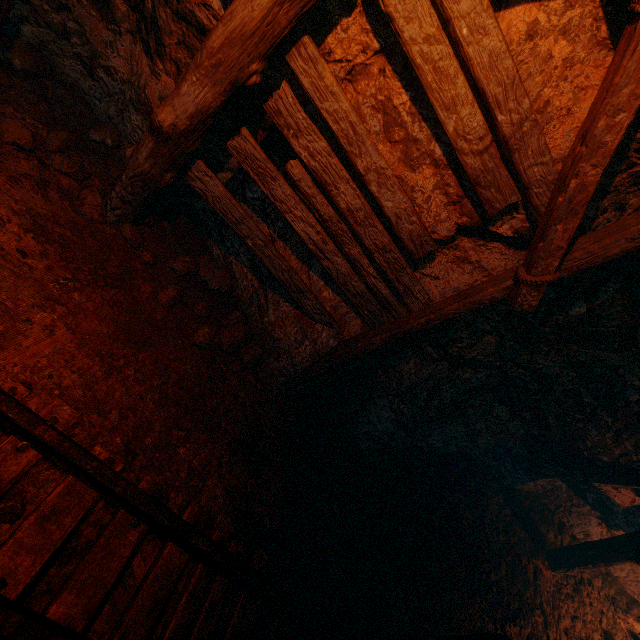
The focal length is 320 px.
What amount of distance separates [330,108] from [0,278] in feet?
8.69

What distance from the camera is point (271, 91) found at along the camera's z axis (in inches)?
109

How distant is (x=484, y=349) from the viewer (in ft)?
12.1

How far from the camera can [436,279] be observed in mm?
3230

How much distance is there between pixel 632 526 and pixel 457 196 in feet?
21.7

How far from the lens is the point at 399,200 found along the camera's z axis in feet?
8.98

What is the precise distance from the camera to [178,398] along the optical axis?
117 inches

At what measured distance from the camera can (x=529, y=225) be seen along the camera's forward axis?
9.07 feet

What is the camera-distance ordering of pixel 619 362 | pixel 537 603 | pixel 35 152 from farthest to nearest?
pixel 537 603, pixel 619 362, pixel 35 152

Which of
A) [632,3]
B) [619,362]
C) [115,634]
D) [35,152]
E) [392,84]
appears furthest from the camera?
[619,362]

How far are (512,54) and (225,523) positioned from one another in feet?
14.0

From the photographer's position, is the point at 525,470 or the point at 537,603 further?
the point at 525,470

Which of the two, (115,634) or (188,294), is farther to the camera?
(188,294)

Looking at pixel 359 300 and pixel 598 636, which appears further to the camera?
pixel 598 636

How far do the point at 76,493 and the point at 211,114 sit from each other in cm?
281

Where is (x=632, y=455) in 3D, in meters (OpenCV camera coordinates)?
(4.07, 1.76, 4.16)

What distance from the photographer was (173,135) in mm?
2500

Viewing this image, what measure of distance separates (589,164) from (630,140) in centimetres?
63

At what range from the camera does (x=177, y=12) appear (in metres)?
2.57

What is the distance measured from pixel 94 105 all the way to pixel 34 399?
3.27 m

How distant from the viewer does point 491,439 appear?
202 inches

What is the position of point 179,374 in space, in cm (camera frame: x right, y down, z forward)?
(-134, 52, 305)

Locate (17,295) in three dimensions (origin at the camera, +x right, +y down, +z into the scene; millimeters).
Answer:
(-2107, -171, 2229)
